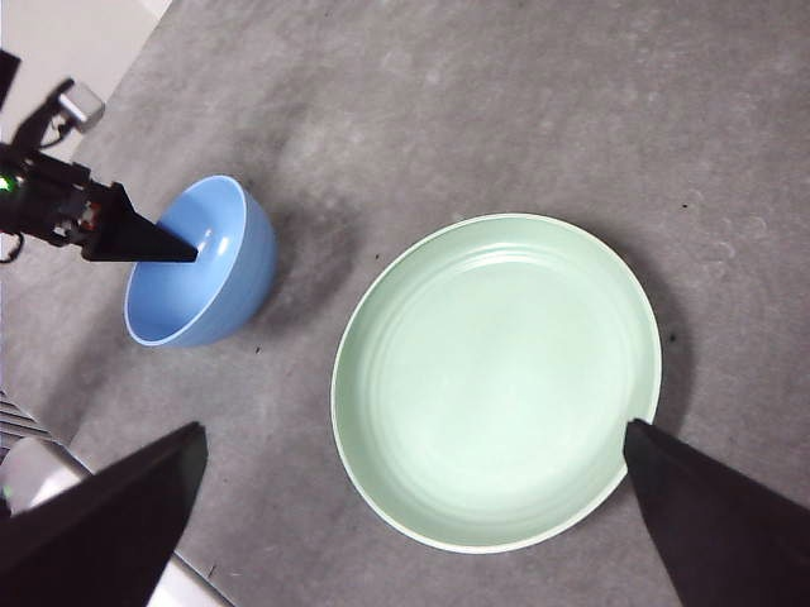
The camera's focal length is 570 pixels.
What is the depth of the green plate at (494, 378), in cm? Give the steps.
Real span ≈ 19.7 cm
Edge pixels: (416, 539), (573, 226)
Apparent span = sqrt((573 - 416)^2 + (539 - 226)^2) = 350 px
Distance = focal length * real span / apparent span = 570 * 19.7 / 350 = 32.1 cm
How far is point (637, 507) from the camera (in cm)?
28.7
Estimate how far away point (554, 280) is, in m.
0.349
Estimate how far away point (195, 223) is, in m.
0.480
